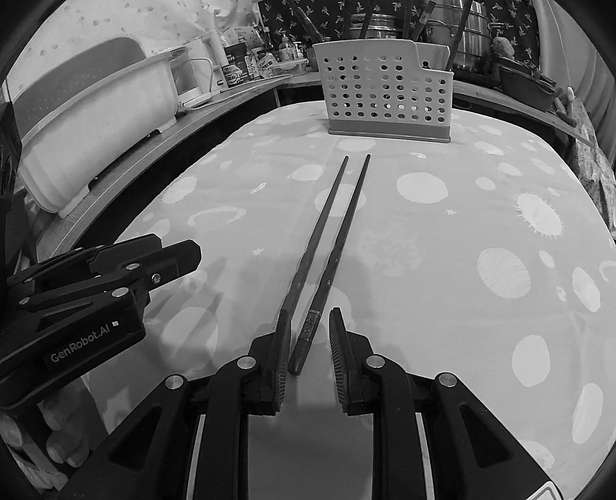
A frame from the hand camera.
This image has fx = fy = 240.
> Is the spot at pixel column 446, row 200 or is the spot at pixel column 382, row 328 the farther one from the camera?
The spot at pixel column 446, row 200
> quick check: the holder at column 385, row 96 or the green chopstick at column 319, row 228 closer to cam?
The green chopstick
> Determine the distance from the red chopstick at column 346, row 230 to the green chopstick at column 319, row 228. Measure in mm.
23 mm
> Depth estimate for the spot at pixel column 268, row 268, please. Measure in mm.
178 mm
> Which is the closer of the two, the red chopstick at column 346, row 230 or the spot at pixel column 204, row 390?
The spot at pixel column 204, row 390
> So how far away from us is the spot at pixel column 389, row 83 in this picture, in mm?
234 mm
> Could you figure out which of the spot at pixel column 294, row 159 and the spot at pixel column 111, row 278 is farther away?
The spot at pixel column 294, row 159
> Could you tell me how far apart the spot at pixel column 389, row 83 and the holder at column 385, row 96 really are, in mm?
23 mm
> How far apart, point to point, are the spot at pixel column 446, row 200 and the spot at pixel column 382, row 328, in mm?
140 mm
